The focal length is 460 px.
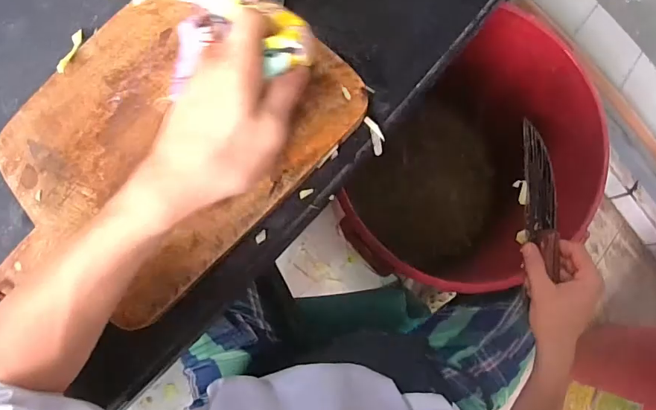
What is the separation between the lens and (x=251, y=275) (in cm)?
38.3

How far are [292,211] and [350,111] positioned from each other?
96mm

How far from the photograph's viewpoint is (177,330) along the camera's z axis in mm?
374

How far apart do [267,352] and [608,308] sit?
1.12 metres

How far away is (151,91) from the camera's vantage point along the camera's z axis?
0.36 metres

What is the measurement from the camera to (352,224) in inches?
23.45

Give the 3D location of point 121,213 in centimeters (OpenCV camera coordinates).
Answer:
(-12.1, 0.7, 25.0)

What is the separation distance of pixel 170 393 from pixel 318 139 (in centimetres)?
94.5

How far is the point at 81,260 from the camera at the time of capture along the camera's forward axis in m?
0.25

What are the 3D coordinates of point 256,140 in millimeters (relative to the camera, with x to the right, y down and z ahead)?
(-41, -37, 259)

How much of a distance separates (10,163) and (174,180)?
0.23 m

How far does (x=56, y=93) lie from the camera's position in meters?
0.36

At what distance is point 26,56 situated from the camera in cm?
39.1

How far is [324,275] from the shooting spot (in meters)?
1.09

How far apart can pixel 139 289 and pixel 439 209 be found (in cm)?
76.9

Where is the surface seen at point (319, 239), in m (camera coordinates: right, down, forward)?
(-0.019, 0.084, 1.100)

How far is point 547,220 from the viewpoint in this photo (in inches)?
17.34
